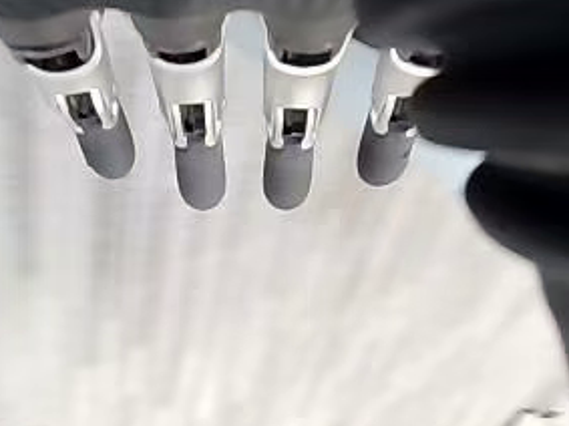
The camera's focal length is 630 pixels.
Can you see whether the point at (435, 268) or the point at (483, 181) is farther from the camera? Tell me briefly.
Answer:
It's the point at (435, 268).
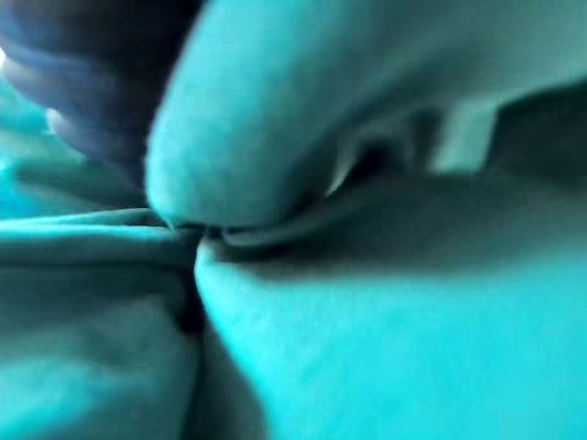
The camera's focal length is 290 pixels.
Can you see whether the point at (501, 199) or the point at (557, 313) is farther from the camera? Tell me briefly.
Answer:
It's the point at (501, 199).
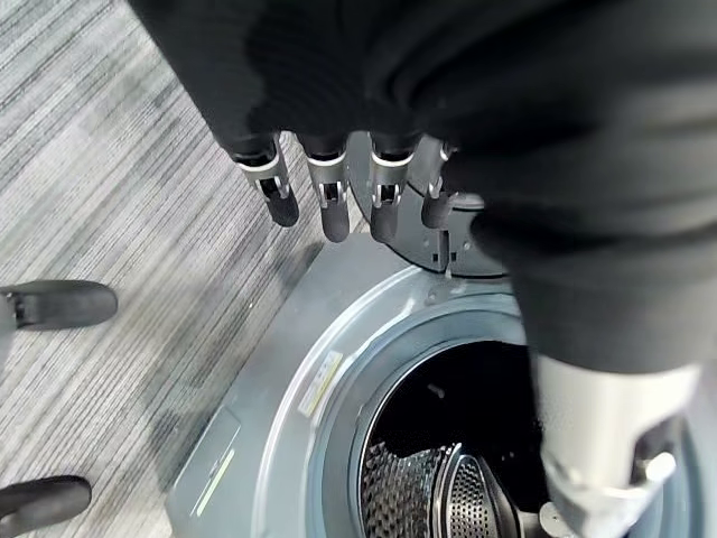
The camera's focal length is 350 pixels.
Can you see whether the point at (579, 211) or the point at (231, 319) is farther from the camera? Tell me briefly.
Answer:
It's the point at (231, 319).
